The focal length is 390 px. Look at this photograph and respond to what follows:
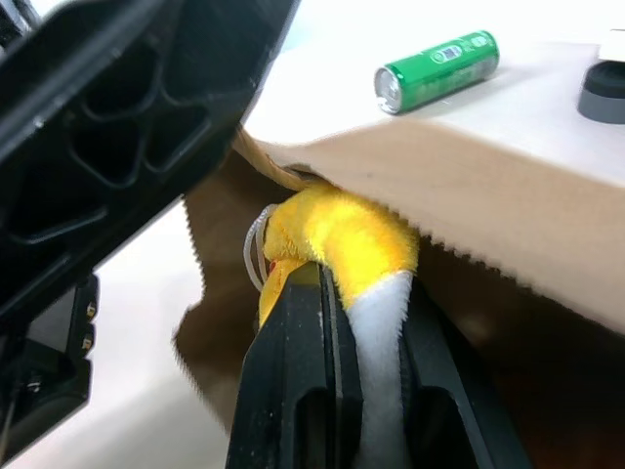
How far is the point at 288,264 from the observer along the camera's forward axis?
93 mm

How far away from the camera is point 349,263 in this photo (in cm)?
6.9

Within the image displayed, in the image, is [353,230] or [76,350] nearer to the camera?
[353,230]

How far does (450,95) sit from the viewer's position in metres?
0.415

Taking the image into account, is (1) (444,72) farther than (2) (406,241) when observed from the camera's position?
Yes

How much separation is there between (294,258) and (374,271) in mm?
30

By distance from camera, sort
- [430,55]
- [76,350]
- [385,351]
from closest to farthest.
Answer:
[385,351], [76,350], [430,55]

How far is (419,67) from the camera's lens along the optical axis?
14.91 inches

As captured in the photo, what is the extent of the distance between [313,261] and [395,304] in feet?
0.076

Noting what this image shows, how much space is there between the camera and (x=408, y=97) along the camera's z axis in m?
0.383

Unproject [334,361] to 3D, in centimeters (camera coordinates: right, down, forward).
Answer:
(0.4, 2.0, 6.0)

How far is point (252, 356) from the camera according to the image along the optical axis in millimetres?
63

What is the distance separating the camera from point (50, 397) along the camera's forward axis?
0.094m

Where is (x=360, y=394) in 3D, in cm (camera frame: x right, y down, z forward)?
(0.8, 2.4, 5.8)

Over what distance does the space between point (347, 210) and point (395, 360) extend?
0.030 meters

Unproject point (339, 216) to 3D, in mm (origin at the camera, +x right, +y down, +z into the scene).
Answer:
(6, -4, 77)

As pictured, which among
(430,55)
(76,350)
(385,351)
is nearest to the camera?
(385,351)

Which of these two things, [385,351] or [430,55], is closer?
[385,351]

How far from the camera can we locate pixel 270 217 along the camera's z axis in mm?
113

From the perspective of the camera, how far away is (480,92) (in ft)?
1.332

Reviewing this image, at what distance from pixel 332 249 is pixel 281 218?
2.8 centimetres

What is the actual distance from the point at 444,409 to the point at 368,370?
0.012 m
